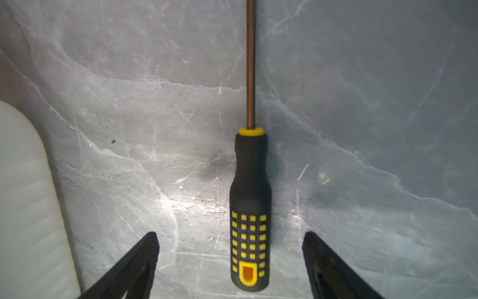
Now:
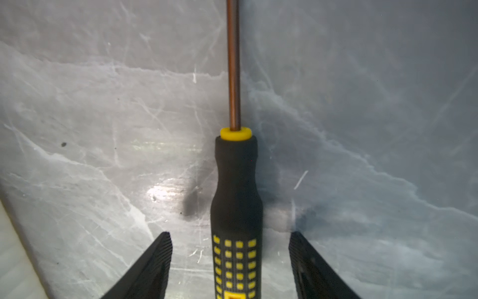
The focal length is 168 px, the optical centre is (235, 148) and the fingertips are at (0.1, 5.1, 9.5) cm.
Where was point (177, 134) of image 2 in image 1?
[203, 133]
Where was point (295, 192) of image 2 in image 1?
[299, 182]
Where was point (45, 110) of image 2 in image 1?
[103, 114]
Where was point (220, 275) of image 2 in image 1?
[236, 246]
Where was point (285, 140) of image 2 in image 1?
[290, 139]
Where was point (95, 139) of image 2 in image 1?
[139, 137]
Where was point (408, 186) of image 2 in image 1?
[393, 178]
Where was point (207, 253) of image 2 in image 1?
[223, 239]
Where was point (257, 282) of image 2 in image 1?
[267, 254]
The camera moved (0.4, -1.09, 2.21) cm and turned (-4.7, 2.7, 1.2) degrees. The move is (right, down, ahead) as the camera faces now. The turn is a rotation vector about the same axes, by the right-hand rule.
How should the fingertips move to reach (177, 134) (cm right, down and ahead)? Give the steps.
Match in image 1: (203, 133)
Lens distortion: small
With the camera's turn undone = (203, 133) rotated by (4.7, -2.7, -1.2) degrees = (194, 120)
Shift in x = 194 - 177 = 17 px
Pixels from centre = 194 - 235 = -41 px
Depth = (focal length * move right - pixels from centre * move ahead) / shift = (168 * 0.4 - (-41) * 2.21) / 17 = (67.2 - (-90.61)) / 17 = 157.81 / 17 = 9.3 cm
Right of the camera = (x - centre x) * depth / focal length = (177 - 235) * 9.3 / 168 = -3.2 cm
Down from the camera = (y - centre y) * depth / focal length = (134 - 148) * 9.3 / 168 = -0.8 cm
From the fingertips = (right, down, depth) - fingertips = (-3.2, -0.8, 9.3) - (0.1, 5.1, 9.5) = (-3.3, -5.9, -0.2) cm
Between the fingers? no
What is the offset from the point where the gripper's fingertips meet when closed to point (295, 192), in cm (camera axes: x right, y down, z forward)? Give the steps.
Match in image 1: (299, 182)
Lens distortion: small
With the camera's turn undone = (299, 182) rotated by (4.7, -2.7, -1.2) degrees = (290, 166)
Shift in y = 166 - 192 = -26 px
Pixels from centre = 166 - 148 = 18 px
Depth = (focal length * move down - pixels from centre * move ahead) / shift = (168 * (-1.09) - 18 * 2.21) / (-26) = (-183.12 - 39.78) / (-26) = -222.9 / (-26) = 8.6 cm
Right of the camera ~ 3.1 cm
Down from the camera ~ 2.1 cm
From the fingertips = (right, down, depth) - fingertips = (3.1, 2.1, 8.6) - (0.1, 5.1, 9.5) = (3.0, -3.0, -0.9) cm
Between the fingers? no
